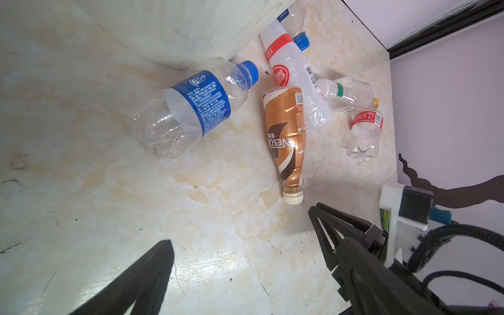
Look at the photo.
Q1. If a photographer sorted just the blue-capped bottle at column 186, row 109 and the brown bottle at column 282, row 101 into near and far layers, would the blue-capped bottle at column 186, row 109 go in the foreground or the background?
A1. The foreground

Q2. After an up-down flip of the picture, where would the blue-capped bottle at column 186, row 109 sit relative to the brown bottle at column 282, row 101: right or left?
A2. Left

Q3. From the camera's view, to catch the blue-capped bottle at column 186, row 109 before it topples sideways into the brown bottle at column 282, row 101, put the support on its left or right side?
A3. Right

